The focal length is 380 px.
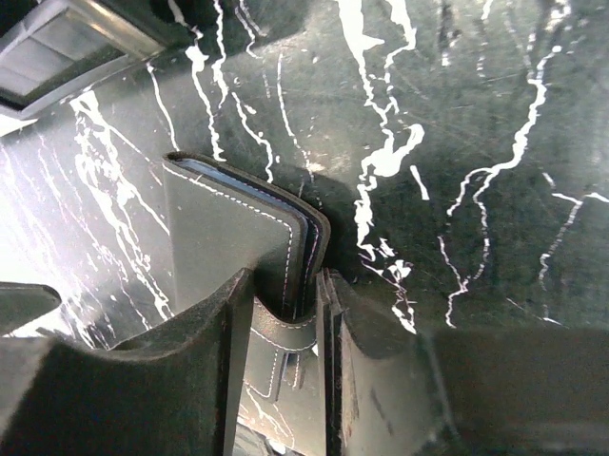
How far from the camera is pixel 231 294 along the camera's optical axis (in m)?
0.114

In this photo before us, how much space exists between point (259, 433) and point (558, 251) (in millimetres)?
251

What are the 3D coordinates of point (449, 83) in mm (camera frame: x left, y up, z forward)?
(-37, 38, 95)

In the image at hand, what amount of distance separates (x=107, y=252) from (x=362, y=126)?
0.228m

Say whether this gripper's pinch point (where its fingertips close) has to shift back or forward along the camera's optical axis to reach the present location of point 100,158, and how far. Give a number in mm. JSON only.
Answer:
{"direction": "forward", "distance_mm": 61}

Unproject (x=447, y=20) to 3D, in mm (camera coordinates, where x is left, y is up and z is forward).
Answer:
(-34, 51, 89)

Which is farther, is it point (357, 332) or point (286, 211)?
point (286, 211)

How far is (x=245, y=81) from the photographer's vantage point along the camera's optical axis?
130mm

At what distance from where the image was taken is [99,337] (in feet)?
1.272

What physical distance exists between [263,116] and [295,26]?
3.3cm

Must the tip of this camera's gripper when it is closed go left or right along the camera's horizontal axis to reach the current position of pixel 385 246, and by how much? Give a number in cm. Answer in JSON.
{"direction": "right", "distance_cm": 3.6}

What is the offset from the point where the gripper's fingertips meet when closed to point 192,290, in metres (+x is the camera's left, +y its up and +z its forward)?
(0.046, -0.012, 0.031)

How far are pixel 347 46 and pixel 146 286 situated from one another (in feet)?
0.714

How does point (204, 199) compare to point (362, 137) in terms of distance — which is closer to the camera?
point (362, 137)

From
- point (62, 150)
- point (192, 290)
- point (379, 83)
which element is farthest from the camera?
point (62, 150)

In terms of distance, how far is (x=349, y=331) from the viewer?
8.5 centimetres

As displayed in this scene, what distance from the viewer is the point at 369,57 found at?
10.3 centimetres

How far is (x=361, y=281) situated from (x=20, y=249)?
1.351 ft

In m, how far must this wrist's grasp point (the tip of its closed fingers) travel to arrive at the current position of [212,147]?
0.060

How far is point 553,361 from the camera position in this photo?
0.032 m

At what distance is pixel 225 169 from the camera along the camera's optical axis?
0.149 m

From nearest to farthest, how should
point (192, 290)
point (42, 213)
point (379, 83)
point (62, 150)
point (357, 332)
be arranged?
point (357, 332) → point (379, 83) → point (192, 290) → point (62, 150) → point (42, 213)

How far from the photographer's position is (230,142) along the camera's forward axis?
0.148 m

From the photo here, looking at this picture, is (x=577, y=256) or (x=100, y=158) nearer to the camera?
(x=577, y=256)

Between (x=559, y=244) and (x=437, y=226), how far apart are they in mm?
32

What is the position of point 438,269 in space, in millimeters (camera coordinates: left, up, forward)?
(-44, -12, 123)

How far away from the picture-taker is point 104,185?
0.734ft
